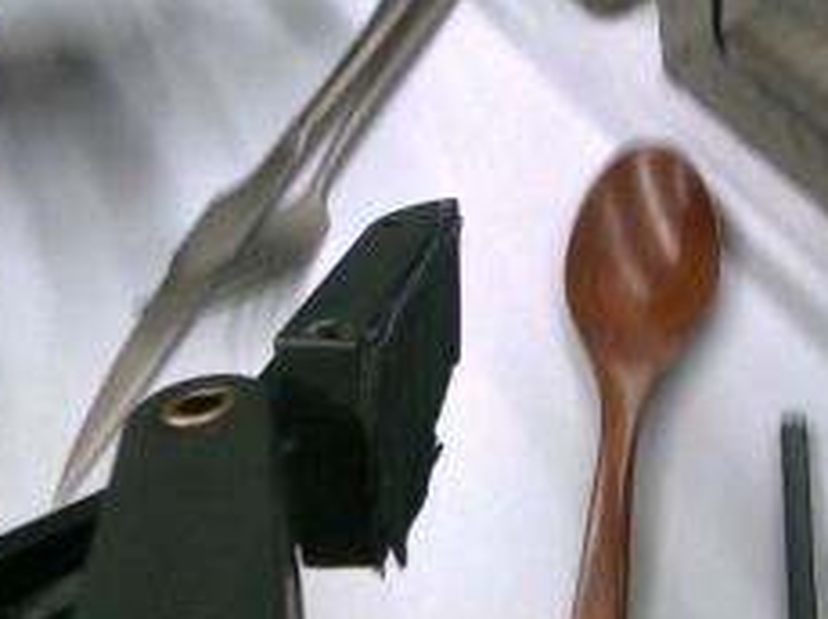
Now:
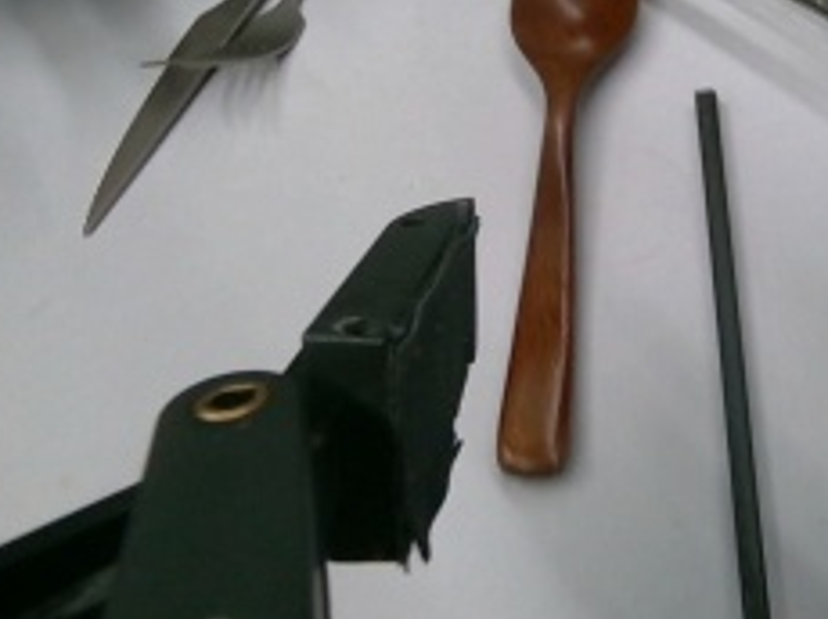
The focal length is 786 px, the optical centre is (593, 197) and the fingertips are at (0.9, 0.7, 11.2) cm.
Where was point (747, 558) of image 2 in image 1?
out of view
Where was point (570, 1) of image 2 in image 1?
[636, 275]
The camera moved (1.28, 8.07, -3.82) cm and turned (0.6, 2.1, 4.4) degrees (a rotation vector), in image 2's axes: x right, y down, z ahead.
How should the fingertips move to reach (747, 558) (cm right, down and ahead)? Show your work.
In image 1: out of view, so can't triangulate
Depth ≈ 15.0 cm
Right of the camera = (x − centre x) × depth ÷ focal length = (747 − 593) × 15.0 ÷ 786 = 2.9 cm
Down from the camera = (y − centre y) × depth ÷ focal length = (558 − 197) × 15.0 ÷ 786 = 6.9 cm
From the fingertips = (right, down, depth) − fingertips = (2.9, 6.9, 15.0) − (0.9, 0.7, 11.2) = (2.0, 6.2, 3.8) cm
Would closing now pinch that exact spot? no
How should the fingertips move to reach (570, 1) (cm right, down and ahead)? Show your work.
In image 1: (636, 275)
Lens distortion: small
Without the rotation = (636, 275) rotated by (-0.6, -2.1, -4.4) degrees = (613, 281)
Parallax in y = 281 − 1 = 280 px
Pixels from centre = 281 − 197 = 84 px
Depth = (focal length × move down − pixels from centre × move ahead) ÷ parallax = (786 × 8.07 − 84 × (-3.82)) ÷ 280 = (6343.02 − (-320.88)) ÷ 280 = 6663.9 ÷ 280 = 23.8 cm
Right of the camera = (x − centre x) × depth ÷ focal length = (570 − 593) × 23.8 ÷ 786 = -0.7 cm
Down from the camera = (y − centre y) × depth ÷ focal length = (1 − 197) × 23.8 ÷ 786 = -5.9 cm
From the fingertips = (right, down, depth) − fingertips = (-0.7, -5.9, 23.8) − (0.9, 0.7, 11.2) = (-1.6, -6.6, 12.6) cm
Would closing now pinch that exact spot? no
